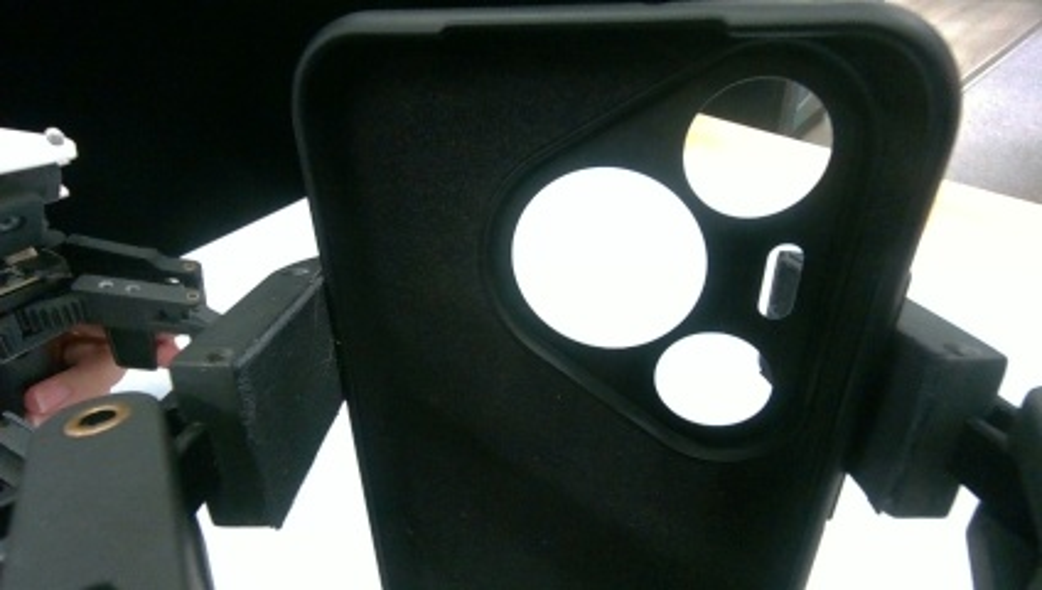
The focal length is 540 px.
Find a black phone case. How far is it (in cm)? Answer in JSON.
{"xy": [544, 483], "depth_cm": 8.2}
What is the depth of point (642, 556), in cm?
8.7
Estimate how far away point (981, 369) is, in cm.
6.6
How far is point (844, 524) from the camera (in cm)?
21.3
